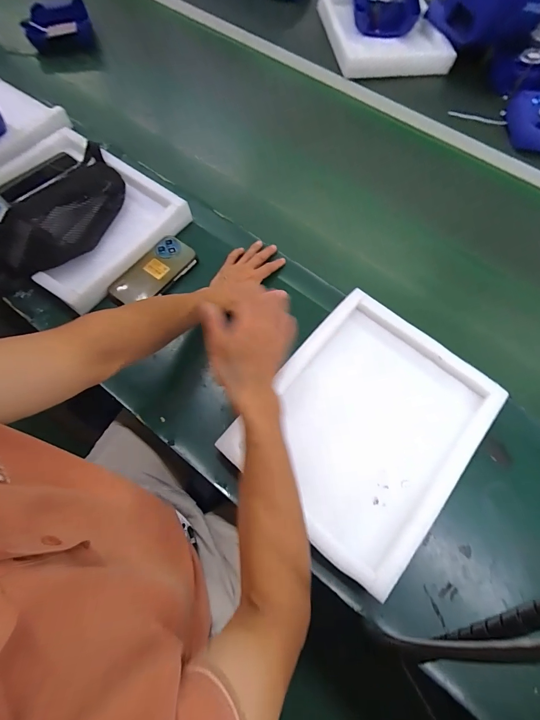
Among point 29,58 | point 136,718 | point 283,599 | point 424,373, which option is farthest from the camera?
point 29,58

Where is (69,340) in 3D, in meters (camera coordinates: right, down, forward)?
(-0.210, -0.021, 0.362)

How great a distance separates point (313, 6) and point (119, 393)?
1.284 m

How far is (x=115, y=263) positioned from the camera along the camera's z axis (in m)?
0.624

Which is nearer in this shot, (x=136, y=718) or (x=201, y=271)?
(x=136, y=718)

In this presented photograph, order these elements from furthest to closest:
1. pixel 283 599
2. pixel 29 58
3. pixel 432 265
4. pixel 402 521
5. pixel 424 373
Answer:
pixel 29 58 → pixel 432 265 → pixel 424 373 → pixel 402 521 → pixel 283 599

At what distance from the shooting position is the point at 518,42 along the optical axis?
868 mm

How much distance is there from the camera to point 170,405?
0.552 meters

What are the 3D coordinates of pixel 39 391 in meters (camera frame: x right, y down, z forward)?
(-0.226, 0.031, 0.338)

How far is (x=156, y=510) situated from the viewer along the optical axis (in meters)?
0.463

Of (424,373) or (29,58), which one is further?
(29,58)

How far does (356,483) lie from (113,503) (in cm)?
31.5

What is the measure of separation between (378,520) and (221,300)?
40.5 centimetres

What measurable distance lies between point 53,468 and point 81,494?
0.035m

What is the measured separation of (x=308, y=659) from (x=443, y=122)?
4.992ft

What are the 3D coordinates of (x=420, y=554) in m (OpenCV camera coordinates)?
(0.211, 0.272, 0.483)

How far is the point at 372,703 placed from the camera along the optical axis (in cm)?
93.8

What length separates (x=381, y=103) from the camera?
87.3cm

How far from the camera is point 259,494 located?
34.5cm

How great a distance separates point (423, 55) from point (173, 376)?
102.9 cm

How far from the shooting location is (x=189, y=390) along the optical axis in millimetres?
563

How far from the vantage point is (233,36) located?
38.04 inches

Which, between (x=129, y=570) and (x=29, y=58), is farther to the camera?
(x=29, y=58)
